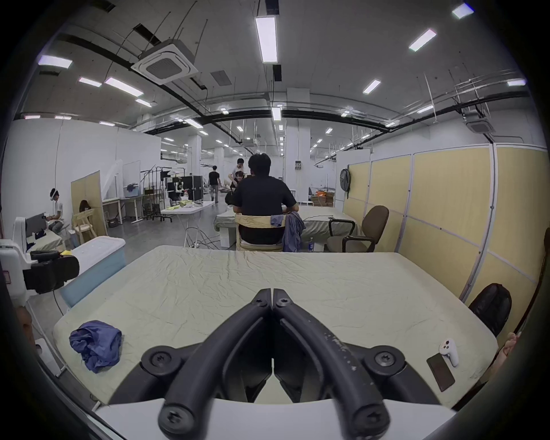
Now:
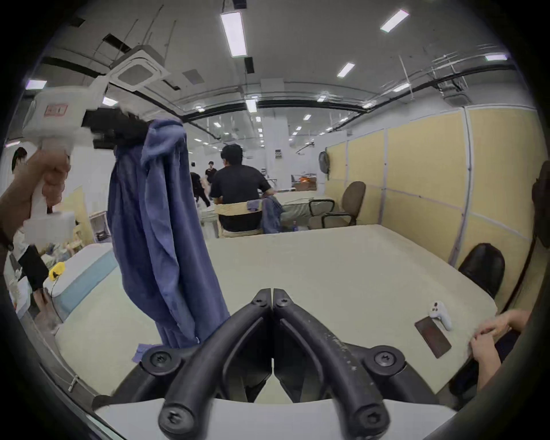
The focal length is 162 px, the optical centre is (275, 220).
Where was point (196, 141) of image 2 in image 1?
[217, 142]
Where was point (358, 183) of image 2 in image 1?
[381, 207]
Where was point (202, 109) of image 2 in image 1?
[226, 111]
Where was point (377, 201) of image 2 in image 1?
[397, 228]
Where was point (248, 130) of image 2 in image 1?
[269, 137]
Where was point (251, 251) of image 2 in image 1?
[272, 269]
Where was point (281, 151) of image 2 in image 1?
[301, 163]
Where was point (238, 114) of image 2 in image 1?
[262, 120]
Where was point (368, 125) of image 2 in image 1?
[389, 144]
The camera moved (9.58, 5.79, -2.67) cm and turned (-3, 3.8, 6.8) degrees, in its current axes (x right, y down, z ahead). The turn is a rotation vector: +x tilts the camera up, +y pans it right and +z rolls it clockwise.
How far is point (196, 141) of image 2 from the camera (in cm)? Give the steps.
In image 1: (217, 142)
Lens distortion: too large to triangulate
Depth ≈ 703.2 cm
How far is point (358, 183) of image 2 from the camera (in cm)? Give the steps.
In image 1: (381, 207)
Lens distortion: too large to triangulate
Depth ≈ 147.4 cm
